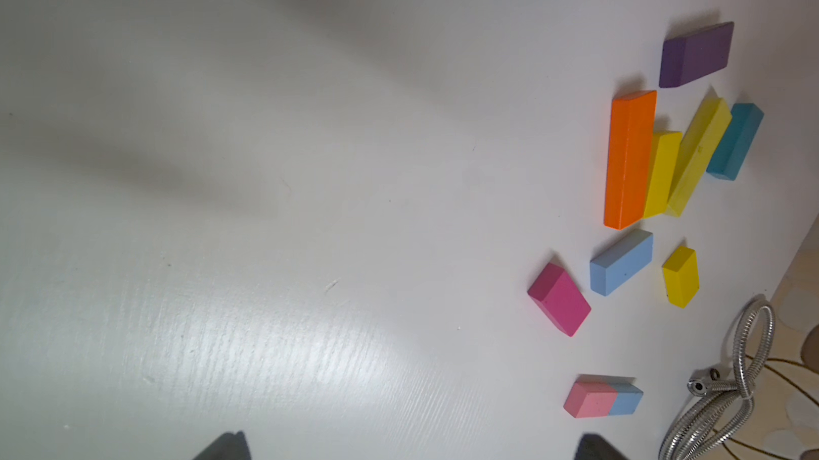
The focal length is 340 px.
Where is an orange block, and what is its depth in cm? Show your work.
Position in the image: (633, 108)
Edge pixels: (609, 157), (649, 161)
Apparent size = sqrt((649 - 609)^2 + (161 - 157)^2) = 40 px
True size ≈ 2.9 cm
Distance from the camera = focal length * true size / apparent size = 340 * 2.9 / 40 = 24.6 cm
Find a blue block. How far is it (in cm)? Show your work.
Position in the image: (627, 255)
Edge pixels: (590, 284), (653, 236)
Apparent size = sqrt((653 - 590)^2 + (284 - 236)^2) = 79 px
True size ≈ 6.7 cm
Distance from the camera = focal length * true size / apparent size = 340 * 6.7 / 79 = 28.8 cm
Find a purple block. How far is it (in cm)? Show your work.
Position in the image: (694, 53)
Edge pixels: (690, 34), (703, 76)
Apparent size = sqrt((703 - 690)^2 + (76 - 34)^2) = 44 px
True size ≈ 3.2 cm
Distance from the camera = focal length * true size / apparent size = 340 * 3.2 / 44 = 24.7 cm
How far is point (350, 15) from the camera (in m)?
0.144
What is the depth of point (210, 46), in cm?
12.6
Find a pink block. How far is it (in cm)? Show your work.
Position in the image: (552, 291)
Edge pixels: (545, 312), (576, 286)
Apparent size = sqrt((576 - 545)^2 + (312 - 286)^2) = 40 px
True size ≈ 3.1 cm
Distance from the camera = focal length * true size / apparent size = 340 * 3.1 / 40 = 26.4 cm
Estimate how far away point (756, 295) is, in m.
0.501
